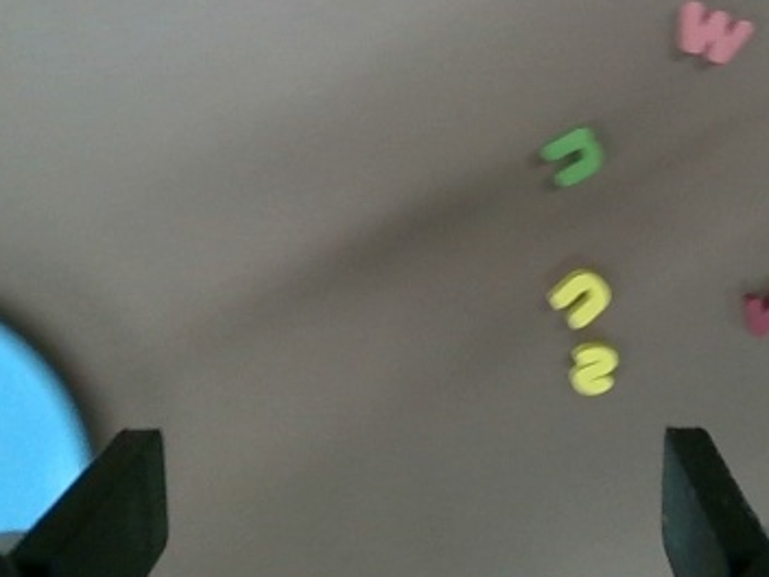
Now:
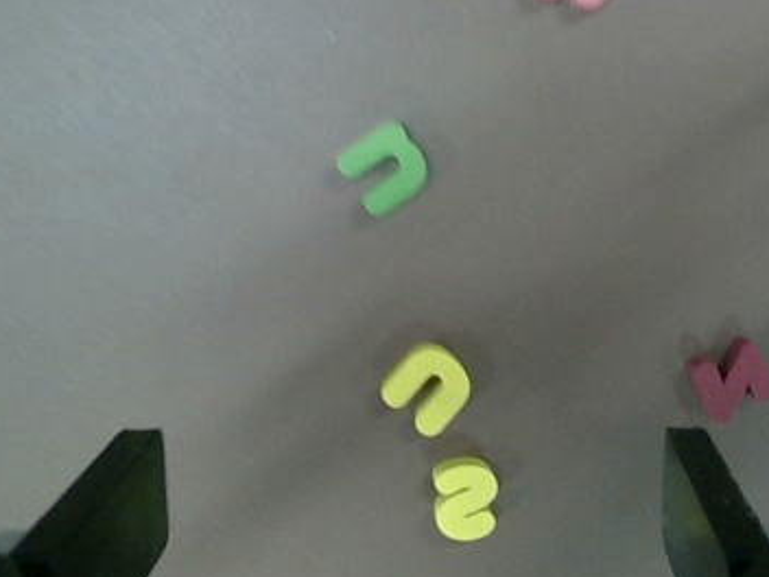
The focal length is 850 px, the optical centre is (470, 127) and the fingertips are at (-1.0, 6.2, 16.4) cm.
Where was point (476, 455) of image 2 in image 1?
[605, 341]
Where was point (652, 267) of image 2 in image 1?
[731, 235]
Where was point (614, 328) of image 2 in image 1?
[702, 271]
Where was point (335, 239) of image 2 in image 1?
[531, 197]
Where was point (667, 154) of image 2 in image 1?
[753, 163]
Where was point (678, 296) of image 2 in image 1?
[745, 255]
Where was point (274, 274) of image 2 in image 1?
[491, 216]
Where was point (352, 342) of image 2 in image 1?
[533, 263]
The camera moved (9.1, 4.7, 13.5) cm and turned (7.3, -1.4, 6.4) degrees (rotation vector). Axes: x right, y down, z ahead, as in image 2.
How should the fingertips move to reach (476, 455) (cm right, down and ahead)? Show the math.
In image 1: (605, 341)
Lens distortion: small
Corrected for the turn = (605, 341) rotated by (-7.3, 1.4, -6.4) degrees = (663, 443)
Parallax in x = 663 − 476 = 187 px
Pixels from centre = 663 − 470 = 193 px
Depth = (focal length × move right − pixels from centre × move ahead) / parallax = (850 × 9.1 − 193 × 13.5) / 187 = (7735 − 2605.5) / 187 = 5129.5 / 187 = 27.4 cm
Right of the camera = (x − centre x) × depth / focal length = (476 − 470) × 27.4 / 850 = 0.2 cm
Down from the camera = (y − centre y) × depth / focal length = (455 − 127) × 27.4 / 850 = 10.6 cm
From the fingertips = (right, down, depth) − fingertips = (0.2, 10.6, 27.4) − (-1.0, 6.2, 16.4) = (1.2, 4.4, 11.0) cm
Would the fingertips close on that exact spot? no
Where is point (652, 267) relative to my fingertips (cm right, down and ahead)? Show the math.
In image 1: (731, 235)
Lens distortion: small
Corrected for the turn = (731, 235) rotated by (-7.3, 1.4, -6.4) degrees = (777, 316)
Parallax in x = 777 − 652 = 125 px
Pixels from centre = 777 − 470 = 307 px
Depth = (focal length × move right − pixels from centre × move ahead) / parallax = (850 × 9.1 − 307 × 13.5) / 125 = (7735 − 4144.5) / 125 = 3590.5 / 125 = 28.7 cm
Right of the camera = (x − centre x) × depth / focal length = (652 − 470) × 28.7 / 850 = 6.1 cm
Down from the camera = (y − centre y) × depth / focal length = (267 − 127) × 28.7 / 850 = 4.7 cm
From the fingertips = (right, down, depth) − fingertips = (6.1, 4.7, 28.7) − (-1.0, 6.2, 16.4) = (7.1, -1.5, 12.3) cm
Would the fingertips close on that exact spot? no
